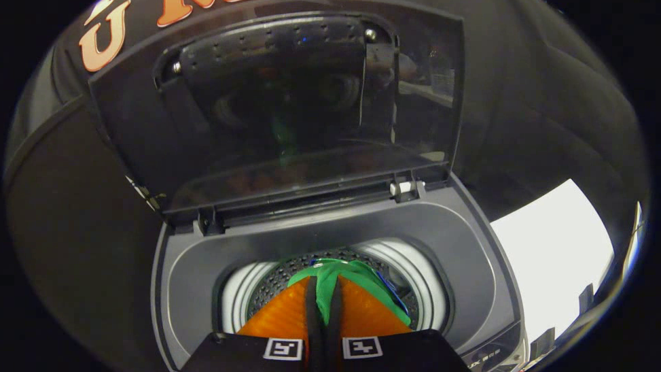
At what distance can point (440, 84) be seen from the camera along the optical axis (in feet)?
0.584

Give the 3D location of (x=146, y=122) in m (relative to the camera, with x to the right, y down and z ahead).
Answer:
(-0.178, -0.073, 0.153)

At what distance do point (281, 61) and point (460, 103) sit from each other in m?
0.182

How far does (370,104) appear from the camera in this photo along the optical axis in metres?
0.190

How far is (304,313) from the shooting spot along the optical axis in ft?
0.304

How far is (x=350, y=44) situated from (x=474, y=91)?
2.414ft

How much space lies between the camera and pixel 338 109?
190mm

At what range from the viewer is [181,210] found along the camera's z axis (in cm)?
23.3

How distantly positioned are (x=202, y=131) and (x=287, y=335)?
0.647ft

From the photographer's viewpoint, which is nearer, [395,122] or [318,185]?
[395,122]

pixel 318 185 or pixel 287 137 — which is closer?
pixel 287 137

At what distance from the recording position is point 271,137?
0.199 m

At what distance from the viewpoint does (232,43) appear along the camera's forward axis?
126 mm

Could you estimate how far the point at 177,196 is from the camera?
0.733ft

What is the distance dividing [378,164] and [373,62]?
0.126m

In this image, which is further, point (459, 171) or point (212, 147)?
point (459, 171)

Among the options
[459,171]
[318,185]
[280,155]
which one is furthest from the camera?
[459,171]

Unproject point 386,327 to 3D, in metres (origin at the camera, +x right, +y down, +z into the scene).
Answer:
(0.026, 0.072, 0.077)

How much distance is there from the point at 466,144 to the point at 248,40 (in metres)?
0.909

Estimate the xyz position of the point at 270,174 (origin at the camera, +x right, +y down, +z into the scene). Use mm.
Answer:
(-63, -14, 228)

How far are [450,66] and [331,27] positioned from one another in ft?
0.394

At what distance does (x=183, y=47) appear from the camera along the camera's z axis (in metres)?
0.115

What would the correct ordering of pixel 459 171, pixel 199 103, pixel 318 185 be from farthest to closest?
pixel 459 171, pixel 318 185, pixel 199 103
